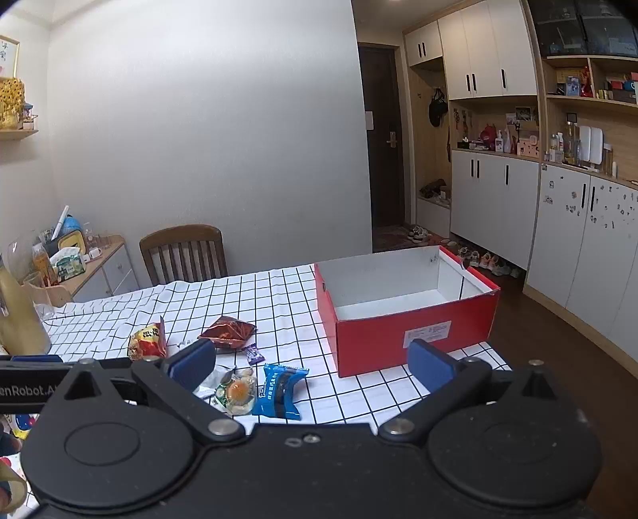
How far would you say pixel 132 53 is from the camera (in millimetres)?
908

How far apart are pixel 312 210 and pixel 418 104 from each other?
86.65 inches

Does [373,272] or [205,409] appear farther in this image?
[373,272]

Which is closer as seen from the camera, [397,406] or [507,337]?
[397,406]

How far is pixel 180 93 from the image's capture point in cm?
106.8

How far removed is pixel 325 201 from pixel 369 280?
92.4cm

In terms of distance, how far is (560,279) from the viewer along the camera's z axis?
1.432 metres

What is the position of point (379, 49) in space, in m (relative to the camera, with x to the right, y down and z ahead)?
(0.708, -2.402, 2.491)

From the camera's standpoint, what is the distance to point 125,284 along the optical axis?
119.0cm

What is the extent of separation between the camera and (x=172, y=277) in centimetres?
136.8

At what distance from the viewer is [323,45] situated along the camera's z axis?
3.688 ft

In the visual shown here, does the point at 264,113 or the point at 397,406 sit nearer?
the point at 397,406

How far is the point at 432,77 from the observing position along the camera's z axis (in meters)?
2.517

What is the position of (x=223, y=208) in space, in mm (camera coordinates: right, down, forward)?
(-421, -302, 1337)

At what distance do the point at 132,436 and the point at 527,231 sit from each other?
2261 millimetres

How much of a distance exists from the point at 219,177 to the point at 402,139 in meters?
2.421

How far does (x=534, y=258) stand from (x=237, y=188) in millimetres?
1942

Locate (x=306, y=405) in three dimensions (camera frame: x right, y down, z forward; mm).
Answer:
(-10, 187, 391)

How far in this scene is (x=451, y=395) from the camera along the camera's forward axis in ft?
0.222

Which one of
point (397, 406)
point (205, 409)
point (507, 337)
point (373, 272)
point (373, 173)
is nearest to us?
point (205, 409)

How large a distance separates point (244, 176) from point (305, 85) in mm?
526

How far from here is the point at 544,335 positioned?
4.542ft

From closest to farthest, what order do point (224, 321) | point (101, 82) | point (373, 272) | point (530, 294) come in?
point (224, 321) < point (373, 272) < point (101, 82) < point (530, 294)
